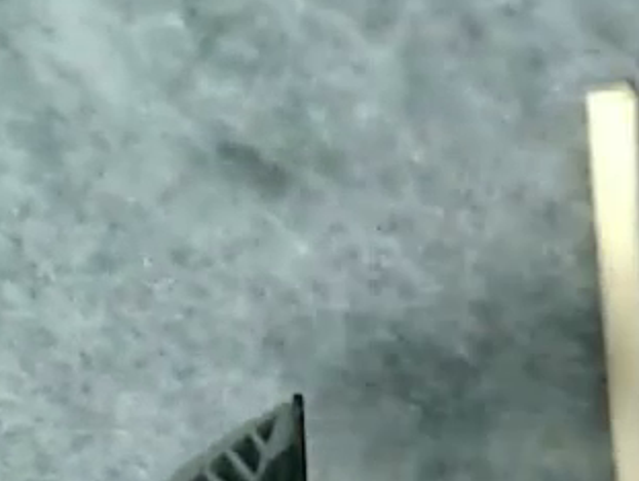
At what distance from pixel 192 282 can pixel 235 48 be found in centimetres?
3.0

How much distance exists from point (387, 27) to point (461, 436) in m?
0.055

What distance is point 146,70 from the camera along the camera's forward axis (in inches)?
4.19

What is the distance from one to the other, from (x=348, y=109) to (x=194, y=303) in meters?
0.032

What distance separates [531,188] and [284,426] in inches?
1.66

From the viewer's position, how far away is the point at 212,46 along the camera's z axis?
0.105m

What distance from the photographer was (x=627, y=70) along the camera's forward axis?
10.3cm

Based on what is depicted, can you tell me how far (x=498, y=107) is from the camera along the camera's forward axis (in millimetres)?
105

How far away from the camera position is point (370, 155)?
0.109m

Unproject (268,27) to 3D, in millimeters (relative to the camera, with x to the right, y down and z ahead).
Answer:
(-5, -23, 104)

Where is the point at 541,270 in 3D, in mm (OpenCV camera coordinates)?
(27, 4, 113)

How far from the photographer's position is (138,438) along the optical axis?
12.8cm

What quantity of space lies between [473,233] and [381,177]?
13mm

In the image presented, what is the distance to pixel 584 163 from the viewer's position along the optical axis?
10.7 centimetres

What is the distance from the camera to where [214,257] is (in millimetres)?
116

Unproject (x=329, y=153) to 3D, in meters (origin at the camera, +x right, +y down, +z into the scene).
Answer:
(0.001, -0.010, 0.109)

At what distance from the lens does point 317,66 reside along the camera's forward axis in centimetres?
10.5

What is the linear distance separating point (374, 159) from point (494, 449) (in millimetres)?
45
